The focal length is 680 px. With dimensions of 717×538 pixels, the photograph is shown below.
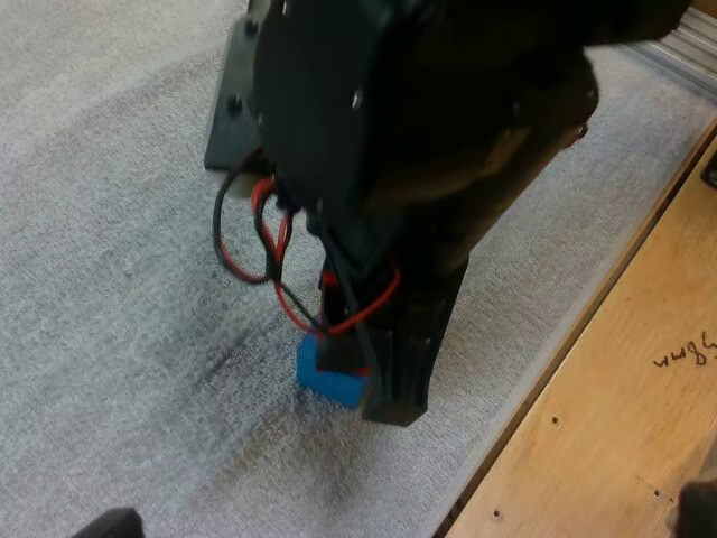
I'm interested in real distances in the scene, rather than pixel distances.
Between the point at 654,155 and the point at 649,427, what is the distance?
0.681 ft

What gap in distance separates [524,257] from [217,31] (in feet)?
0.864

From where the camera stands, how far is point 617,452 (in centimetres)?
37.4

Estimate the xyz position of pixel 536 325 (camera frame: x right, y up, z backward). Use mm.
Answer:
(97, -27, -405)

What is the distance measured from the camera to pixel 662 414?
390mm

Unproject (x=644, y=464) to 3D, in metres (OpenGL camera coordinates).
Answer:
(0.148, -0.100, -0.373)

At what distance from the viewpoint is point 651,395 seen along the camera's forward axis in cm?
39.5

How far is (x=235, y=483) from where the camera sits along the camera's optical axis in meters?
0.333

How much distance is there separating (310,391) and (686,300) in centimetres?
24.4

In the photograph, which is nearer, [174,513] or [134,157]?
[174,513]

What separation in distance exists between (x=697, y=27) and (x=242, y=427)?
18.24 inches

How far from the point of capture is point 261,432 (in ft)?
1.141

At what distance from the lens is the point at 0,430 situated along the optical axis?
0.329m

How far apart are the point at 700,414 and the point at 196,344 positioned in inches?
11.27

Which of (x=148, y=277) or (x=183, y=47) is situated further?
(x=183, y=47)

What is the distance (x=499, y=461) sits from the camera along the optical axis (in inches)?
14.23

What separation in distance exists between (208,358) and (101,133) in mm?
162

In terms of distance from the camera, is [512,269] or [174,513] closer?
[174,513]

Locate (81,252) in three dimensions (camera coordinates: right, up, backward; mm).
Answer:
(-161, 16, -380)

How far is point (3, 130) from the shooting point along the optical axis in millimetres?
406

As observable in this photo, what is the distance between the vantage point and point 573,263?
0.432 metres
